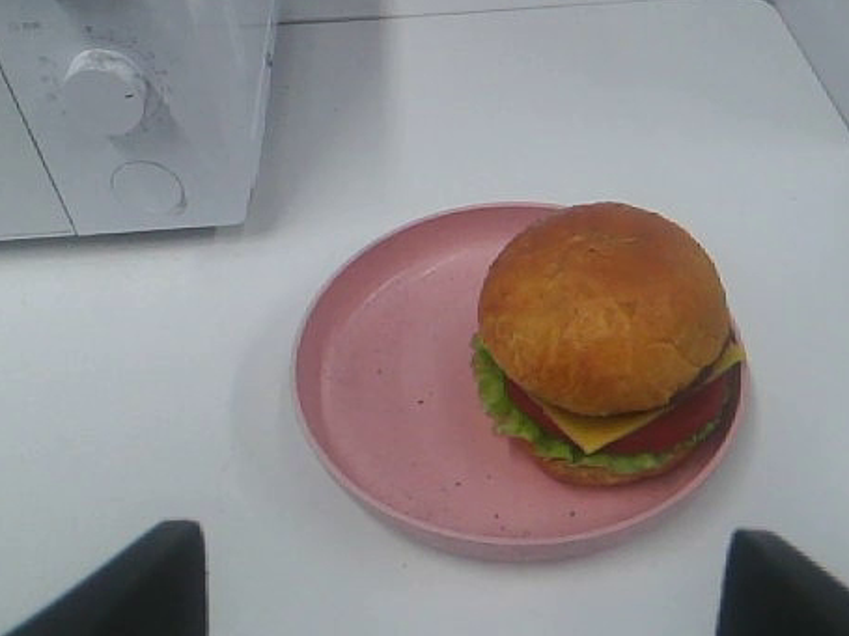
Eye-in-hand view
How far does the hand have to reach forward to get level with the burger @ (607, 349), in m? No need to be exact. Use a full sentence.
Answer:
In the pointing direction, the distance still to close between the jaws and the burger @ (607, 349) is 0.21 m.
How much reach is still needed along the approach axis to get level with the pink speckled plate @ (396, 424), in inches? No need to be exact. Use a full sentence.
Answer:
The fingertips would draw level with the pink speckled plate @ (396, 424) after a forward move of 11 in.
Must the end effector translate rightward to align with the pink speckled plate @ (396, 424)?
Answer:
no
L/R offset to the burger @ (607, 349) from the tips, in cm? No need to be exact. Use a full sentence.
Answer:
The left/right displacement of the burger @ (607, 349) relative to the tool tip is 5 cm to the right.
